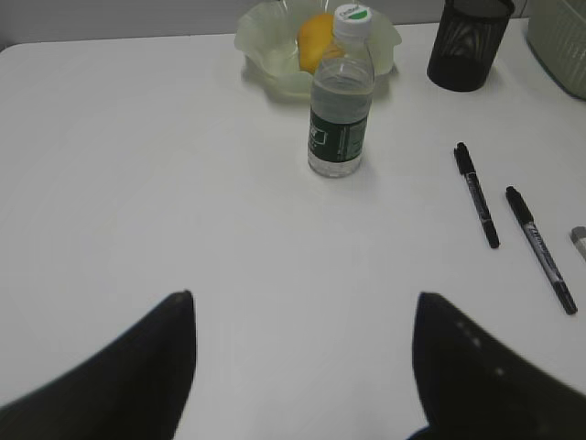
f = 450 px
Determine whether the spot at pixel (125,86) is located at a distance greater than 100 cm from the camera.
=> No
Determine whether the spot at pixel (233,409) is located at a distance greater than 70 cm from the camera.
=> No
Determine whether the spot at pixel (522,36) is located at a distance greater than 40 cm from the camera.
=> Yes
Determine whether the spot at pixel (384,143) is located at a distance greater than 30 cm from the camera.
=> Yes
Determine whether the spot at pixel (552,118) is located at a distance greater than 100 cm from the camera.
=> No
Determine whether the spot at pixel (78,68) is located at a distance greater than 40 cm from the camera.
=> Yes
